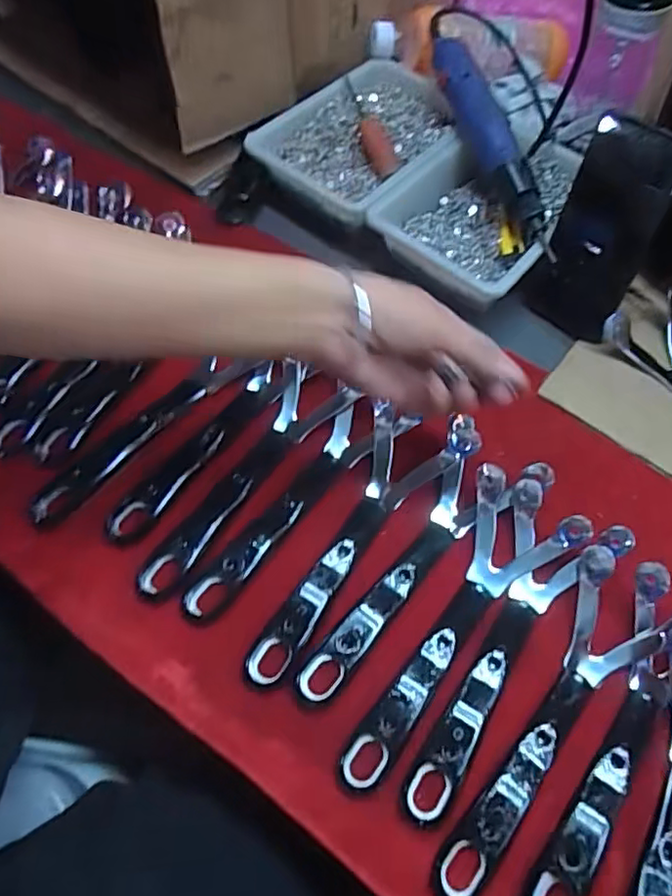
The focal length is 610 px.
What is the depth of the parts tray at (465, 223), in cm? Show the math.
Edges: (551, 141), (415, 278)
Physical size ≈ 18.1 cm
Size in pixels = sqrt((551 - 415)^2 + (278 - 141)^2) = 193 px
Distance from the camera = focal length * physical size / size in pixels = 610 * 18.1 / 193 = 57.2 cm
